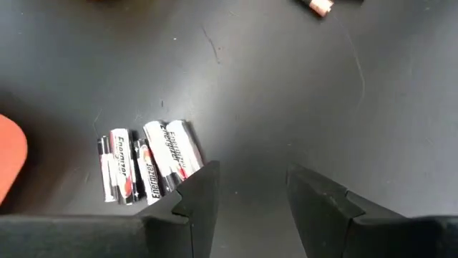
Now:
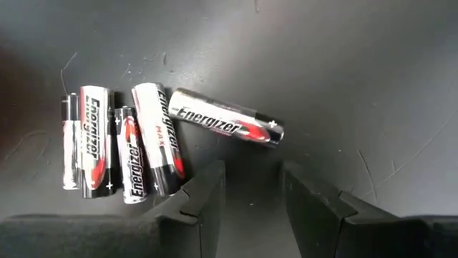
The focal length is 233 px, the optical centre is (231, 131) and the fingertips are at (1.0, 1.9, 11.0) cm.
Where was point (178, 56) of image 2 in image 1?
[170, 100]
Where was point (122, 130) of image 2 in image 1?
[140, 154]
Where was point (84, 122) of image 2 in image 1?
[115, 153]
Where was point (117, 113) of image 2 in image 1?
[135, 144]
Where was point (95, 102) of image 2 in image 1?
[121, 138]
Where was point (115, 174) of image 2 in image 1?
[139, 185]
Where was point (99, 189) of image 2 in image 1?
[130, 197]
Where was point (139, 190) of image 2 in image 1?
[157, 194]
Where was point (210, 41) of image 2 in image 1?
[190, 88]
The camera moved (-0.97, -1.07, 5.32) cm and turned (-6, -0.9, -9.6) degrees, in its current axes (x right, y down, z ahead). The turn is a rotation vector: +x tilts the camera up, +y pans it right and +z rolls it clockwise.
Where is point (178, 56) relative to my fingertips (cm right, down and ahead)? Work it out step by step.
Same point in image 1: (170, 100)
Lens distortion: small
With the camera's turn undone = (170, 100) rotated by (6, 0.9, 9.6) degrees = (181, 65)
Disparity in y = 65 - 56 = 9 px, too small to triangulate
Estimated depth: about 10.9 cm
Right of the camera = (x - centre x) * depth / focal length = (178 - 231) * 10.9 / 233 = -2.5 cm
Down from the camera = (y - centre y) * depth / focal length = (56 - 131) * 10.9 / 233 = -3.5 cm
Offset = (right, down, depth) - fingertips = (-2.5, -3.5, 10.9) - (1.0, 1.9, 11.0) = (-3.5, -5.4, -0.1) cm
Between the fingers? no
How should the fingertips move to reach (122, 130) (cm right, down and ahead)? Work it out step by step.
Same point in image 1: (140, 154)
Lens distortion: small
With the camera's turn undone = (140, 154) rotated by (6, 0.9, 9.6) degrees = (144, 115)
Disparity in x = 144 - 122 = 22 px
Pixels from centre = 144 - 231 = -87 px
Depth = (focal length * move right - pixels from centre * move ahead) / disparity = (233 * (-0.97) - (-87) * 5.32) / 22 = (-226.01 - (-462.84)) / 22 = 236.83 / 22 = 10.8 cm
Right of the camera = (x - centre x) * depth / focal length = (122 - 231) * 10.8 / 233 = -5.1 cm
Down from the camera = (y - centre y) * depth / focal length = (130 - 131) * 10.8 / 233 = 0.0 cm
Offset = (right, down, depth) - fingertips = (-5.1, 0.0, 10.8) - (1.0, 1.9, 11.0) = (-6.1, -1.9, -0.2) cm
Between the fingers? no
